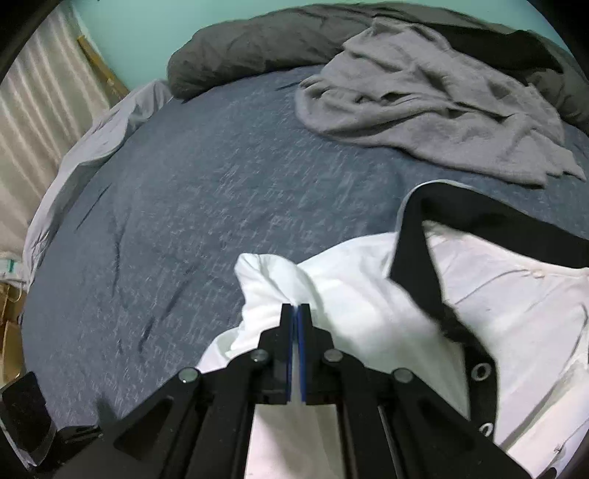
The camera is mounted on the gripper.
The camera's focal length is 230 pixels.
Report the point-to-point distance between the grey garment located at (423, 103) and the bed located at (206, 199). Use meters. 0.279 metres
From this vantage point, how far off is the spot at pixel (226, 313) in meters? 0.167 metres
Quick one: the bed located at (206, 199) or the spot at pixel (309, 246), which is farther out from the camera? The bed located at (206, 199)
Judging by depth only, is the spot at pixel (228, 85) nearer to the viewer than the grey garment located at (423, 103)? No
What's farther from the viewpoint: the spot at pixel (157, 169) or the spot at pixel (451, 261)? The spot at pixel (157, 169)
